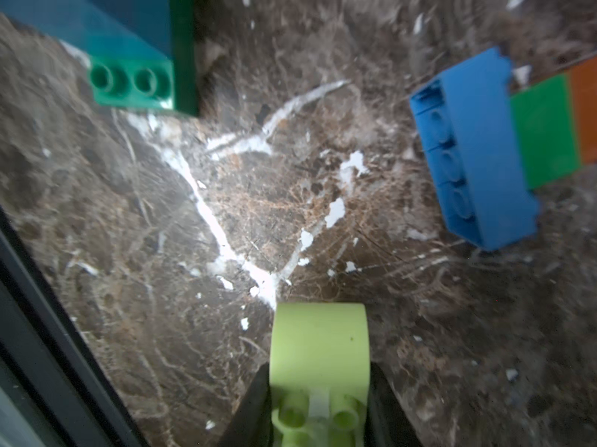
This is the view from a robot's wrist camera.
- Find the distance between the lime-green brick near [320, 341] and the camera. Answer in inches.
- about 3.0 in
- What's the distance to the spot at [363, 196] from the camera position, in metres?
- about 0.122 m
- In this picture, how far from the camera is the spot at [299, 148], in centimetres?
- about 12.0 cm
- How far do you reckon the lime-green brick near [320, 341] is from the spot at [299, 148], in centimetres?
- about 8.0 cm
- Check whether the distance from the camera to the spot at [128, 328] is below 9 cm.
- no
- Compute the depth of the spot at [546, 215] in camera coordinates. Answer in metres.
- about 0.117 m
